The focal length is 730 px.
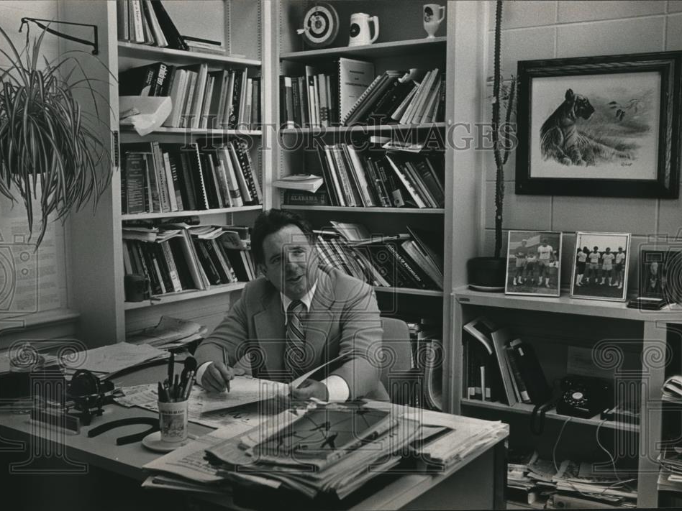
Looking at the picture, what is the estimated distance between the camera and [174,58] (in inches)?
131

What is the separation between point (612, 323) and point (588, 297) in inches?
9.8

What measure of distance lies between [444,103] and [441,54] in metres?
0.31

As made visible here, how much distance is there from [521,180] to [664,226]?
24.2 inches

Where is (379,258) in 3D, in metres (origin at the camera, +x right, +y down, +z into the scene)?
(0.18, 0.01, 3.43)

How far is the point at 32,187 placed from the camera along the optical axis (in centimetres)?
278

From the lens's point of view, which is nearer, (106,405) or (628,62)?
(106,405)

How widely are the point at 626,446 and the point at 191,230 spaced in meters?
2.05

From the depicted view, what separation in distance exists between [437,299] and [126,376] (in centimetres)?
167

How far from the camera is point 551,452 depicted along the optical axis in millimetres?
3210

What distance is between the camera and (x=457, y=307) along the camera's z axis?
122 inches

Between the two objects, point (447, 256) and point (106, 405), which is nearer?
point (106, 405)

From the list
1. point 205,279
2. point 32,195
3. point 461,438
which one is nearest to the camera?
point 461,438

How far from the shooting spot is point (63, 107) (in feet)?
7.87

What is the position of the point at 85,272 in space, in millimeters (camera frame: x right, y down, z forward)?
(-1039, 67, 2968)

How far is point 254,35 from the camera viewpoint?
11.9ft

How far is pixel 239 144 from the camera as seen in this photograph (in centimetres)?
356

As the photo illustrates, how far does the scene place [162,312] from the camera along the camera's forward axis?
3290 millimetres

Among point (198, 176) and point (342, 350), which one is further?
point (198, 176)

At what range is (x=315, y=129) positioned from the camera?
3525 mm

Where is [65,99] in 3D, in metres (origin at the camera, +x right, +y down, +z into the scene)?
(-0.93, -0.53, 2.47)

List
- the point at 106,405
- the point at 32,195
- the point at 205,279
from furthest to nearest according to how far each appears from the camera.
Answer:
the point at 205,279 → the point at 32,195 → the point at 106,405

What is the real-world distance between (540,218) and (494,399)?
0.81m
